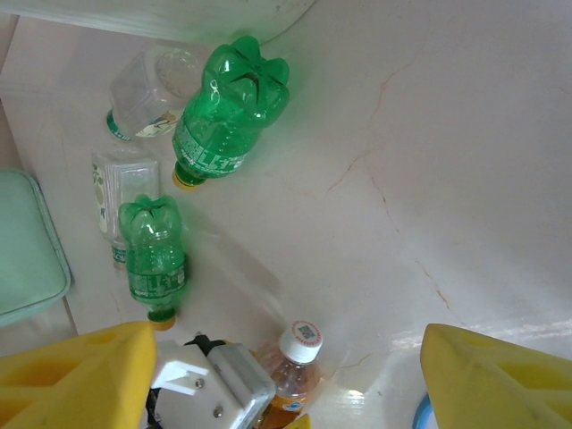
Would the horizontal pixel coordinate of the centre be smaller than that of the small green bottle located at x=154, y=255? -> no
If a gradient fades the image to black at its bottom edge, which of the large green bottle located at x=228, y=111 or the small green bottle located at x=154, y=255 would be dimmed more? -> the small green bottle
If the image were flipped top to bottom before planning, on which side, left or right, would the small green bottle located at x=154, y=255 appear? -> left
